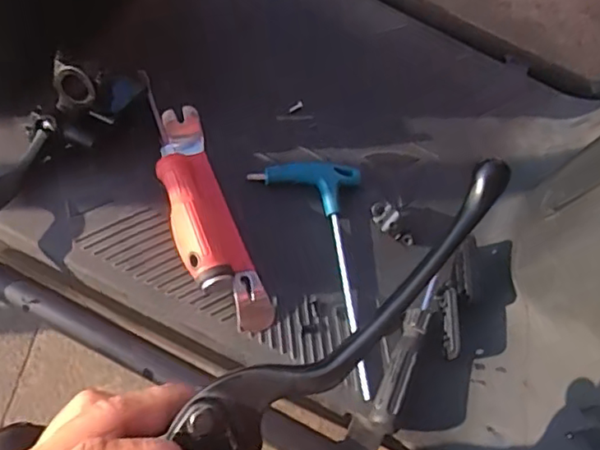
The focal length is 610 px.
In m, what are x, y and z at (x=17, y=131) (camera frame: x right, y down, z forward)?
(-0.228, -0.075, 0.490)

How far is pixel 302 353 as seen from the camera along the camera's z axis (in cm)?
45.7

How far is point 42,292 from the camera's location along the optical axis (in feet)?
1.491

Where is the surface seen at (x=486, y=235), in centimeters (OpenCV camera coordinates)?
(15.8, 0.9, 51.3)

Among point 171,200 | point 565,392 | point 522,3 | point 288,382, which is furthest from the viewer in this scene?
point 522,3

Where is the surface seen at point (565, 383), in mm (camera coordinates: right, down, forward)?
(184, 110, 421)

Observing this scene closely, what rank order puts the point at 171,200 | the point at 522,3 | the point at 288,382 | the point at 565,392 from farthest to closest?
the point at 522,3 > the point at 171,200 > the point at 565,392 > the point at 288,382

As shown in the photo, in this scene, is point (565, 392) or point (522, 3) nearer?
point (565, 392)

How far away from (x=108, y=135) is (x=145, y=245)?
10.3 centimetres

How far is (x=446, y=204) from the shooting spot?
53.2 cm

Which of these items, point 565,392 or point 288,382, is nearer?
point 288,382

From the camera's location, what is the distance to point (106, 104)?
45.3cm

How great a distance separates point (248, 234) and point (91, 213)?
0.406 ft

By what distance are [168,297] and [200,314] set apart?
27 mm

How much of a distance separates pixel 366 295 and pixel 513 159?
0.198m

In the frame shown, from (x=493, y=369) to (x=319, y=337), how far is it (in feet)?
0.443

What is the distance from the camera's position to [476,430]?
0.442m

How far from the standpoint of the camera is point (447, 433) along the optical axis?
0.447m

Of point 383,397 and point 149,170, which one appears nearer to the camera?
point 383,397

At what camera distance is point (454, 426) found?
1.474ft

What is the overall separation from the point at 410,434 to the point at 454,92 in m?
0.330

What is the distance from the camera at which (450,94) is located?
59.5 cm

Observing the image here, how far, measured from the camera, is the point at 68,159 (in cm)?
48.9
